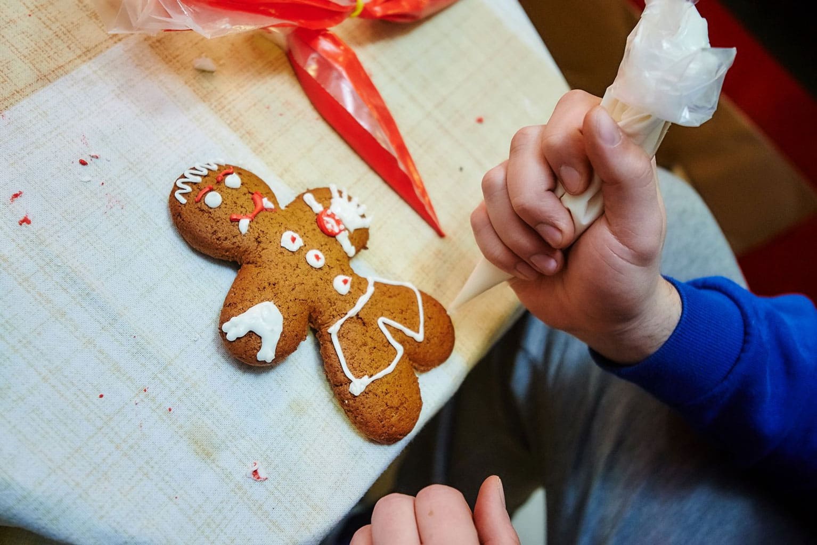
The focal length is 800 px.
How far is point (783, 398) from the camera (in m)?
0.325
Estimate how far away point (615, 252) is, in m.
0.279
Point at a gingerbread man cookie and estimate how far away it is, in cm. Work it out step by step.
Pixel: (313, 292)
Edges: (186, 172), (422, 402)
Apparent size = sqrt((422 - 186)**2 + (402 - 172)**2) = 330 px
Physical size ~ 12.3 cm
Distance from the camera = focal length * physical size / apparent size = 800 * 12.3 / 330 = 29.8 cm
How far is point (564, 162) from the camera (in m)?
0.265
